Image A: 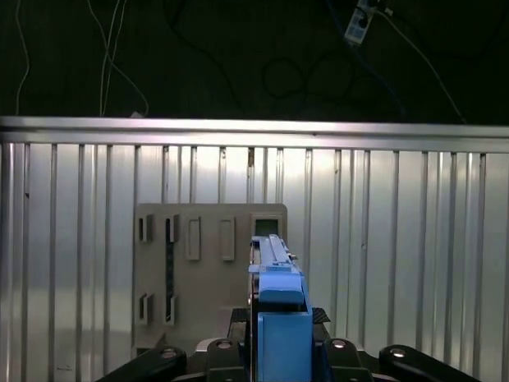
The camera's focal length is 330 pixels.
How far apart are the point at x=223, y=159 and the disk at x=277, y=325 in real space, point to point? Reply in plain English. Straight-line distance, the point at x=223, y=159 to the disk at x=277, y=325: 13.8 in.
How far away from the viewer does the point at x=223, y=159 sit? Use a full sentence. The photo places the point at x=223, y=159 at a depth of 18.0 in.
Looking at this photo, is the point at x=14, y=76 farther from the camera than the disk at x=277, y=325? Yes.
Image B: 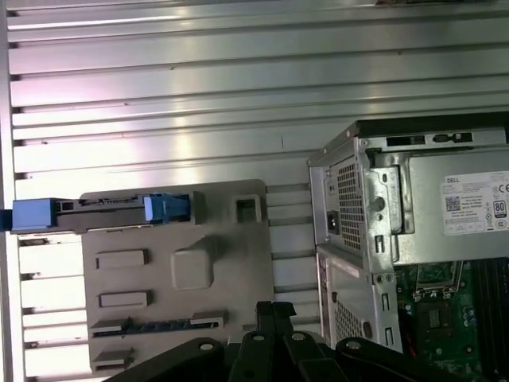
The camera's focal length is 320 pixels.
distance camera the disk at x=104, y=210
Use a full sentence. Measured from the camera, the disk at x=104, y=210 is 8.6 in away.
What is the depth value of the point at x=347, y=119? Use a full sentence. In this image, the depth of the point at x=347, y=119 is roughly 15.0 in.
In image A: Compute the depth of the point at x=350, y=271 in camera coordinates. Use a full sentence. Looking through the camera, the point at x=350, y=271 is about 17.5 in away.
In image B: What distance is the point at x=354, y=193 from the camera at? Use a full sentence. The point at x=354, y=193 appears at a camera distance of 10.4 in.
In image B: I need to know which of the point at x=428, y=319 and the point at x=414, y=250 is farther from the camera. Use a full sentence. Measured from the camera, the farther of the point at x=428, y=319 and the point at x=414, y=250 is the point at x=428, y=319.
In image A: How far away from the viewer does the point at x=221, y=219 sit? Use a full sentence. From the look of it, the point at x=221, y=219 is 17.0 in from the camera.
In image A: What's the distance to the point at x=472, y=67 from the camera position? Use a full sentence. Looking through the camera, the point at x=472, y=67 is about 49.6 in away.
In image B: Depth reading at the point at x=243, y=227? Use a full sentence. The photo places the point at x=243, y=227 at a depth of 14.5 in.
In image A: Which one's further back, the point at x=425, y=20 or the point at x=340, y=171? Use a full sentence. Checking the point at x=425, y=20 against the point at x=340, y=171, the farther from the camera turns out to be the point at x=425, y=20.
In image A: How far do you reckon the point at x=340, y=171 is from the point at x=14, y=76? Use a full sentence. The point at x=14, y=76 lies at a distance from the point at x=340, y=171 of about 57.2 in.
